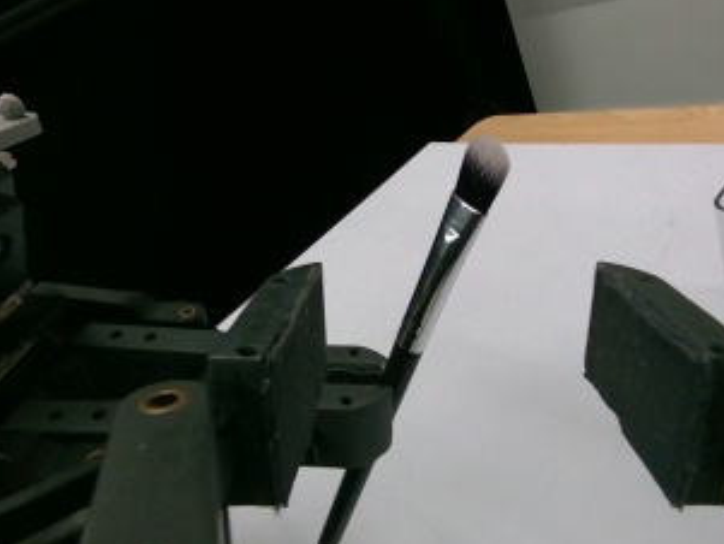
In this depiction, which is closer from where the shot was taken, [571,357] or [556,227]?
[571,357]

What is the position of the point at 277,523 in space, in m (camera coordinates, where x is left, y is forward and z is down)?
(0.049, 0.318, 0.150)

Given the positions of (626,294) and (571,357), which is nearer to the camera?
(626,294)

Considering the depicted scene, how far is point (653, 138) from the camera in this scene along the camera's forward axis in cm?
45.8

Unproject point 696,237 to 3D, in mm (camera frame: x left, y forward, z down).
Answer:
(-217, 319, -23)

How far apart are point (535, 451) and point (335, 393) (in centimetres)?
17.6

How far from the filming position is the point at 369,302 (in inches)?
17.80

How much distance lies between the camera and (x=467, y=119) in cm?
163.2

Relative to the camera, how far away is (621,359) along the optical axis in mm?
85

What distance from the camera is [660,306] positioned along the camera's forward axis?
7.8 cm

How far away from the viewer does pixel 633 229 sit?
354mm

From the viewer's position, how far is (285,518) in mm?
317

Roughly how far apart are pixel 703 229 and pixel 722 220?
0.494ft

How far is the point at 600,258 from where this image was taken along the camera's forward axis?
0.35 meters

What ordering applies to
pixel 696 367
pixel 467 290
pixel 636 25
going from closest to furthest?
pixel 696 367 → pixel 467 290 → pixel 636 25

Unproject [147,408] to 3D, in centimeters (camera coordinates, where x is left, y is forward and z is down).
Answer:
(2.7, 7.0, 1.8)

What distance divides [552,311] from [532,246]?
79mm

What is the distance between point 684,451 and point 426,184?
52.4 centimetres

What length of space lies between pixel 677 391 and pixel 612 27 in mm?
1667

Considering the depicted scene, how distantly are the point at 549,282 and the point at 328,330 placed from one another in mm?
190

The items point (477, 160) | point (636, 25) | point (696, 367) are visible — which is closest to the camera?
point (696, 367)

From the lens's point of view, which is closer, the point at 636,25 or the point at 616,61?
the point at 636,25

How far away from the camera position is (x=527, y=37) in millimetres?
1639
